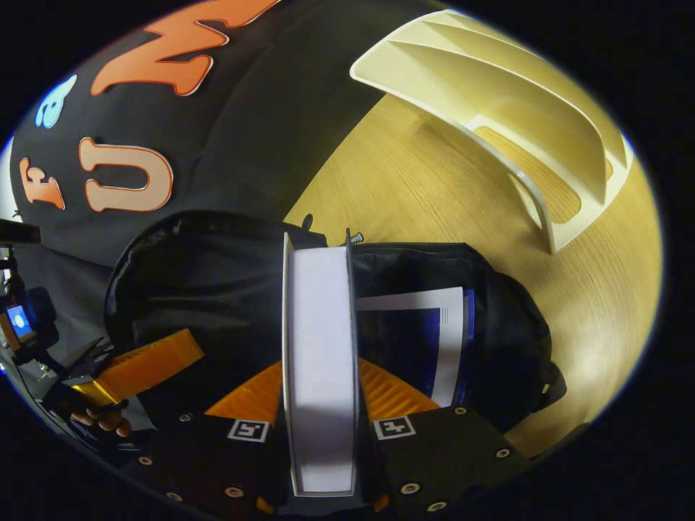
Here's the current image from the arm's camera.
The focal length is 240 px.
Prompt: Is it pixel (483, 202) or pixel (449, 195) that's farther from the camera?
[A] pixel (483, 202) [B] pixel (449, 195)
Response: B

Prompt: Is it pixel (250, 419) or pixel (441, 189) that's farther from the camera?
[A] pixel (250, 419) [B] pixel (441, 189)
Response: B

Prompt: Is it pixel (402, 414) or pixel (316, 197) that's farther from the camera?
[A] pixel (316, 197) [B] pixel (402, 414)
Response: A

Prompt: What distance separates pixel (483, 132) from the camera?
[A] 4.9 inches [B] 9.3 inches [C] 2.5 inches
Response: B

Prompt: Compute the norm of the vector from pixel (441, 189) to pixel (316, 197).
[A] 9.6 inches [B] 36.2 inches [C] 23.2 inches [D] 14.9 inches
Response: D

